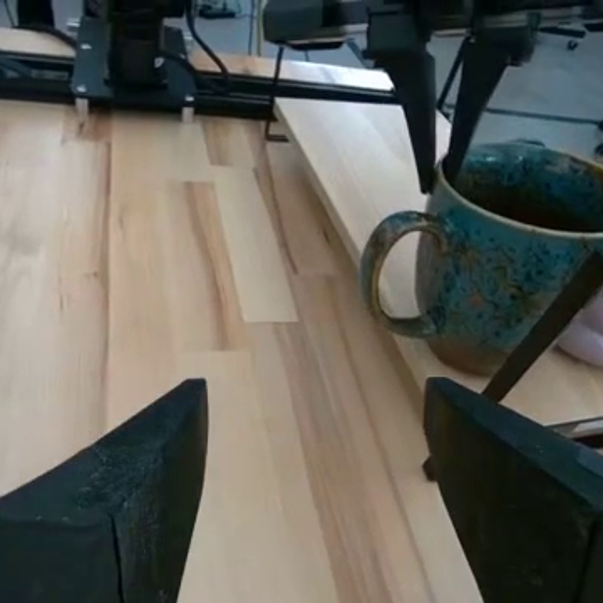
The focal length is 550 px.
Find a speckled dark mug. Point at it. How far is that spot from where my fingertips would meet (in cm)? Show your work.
Where the fingertips would meet: pixel (323, 397), depth ≈ 10.9 cm
Speckled dark mug: pixel (536, 206), depth ≈ 31.5 cm
Forward = object depth - fingertip depth = 31.5 - 10.9 = 20.6 cm
Right of the fingertips ≈ 14.5 cm
Down from the fingertips ≈ -7.6 cm
Distance = √(forward² + right² + down²) = √(20.6² + 14.5² + (-7.6)²) = 26.3 cm
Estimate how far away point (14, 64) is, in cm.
54.6
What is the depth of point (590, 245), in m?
0.24
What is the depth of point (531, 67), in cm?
354.8
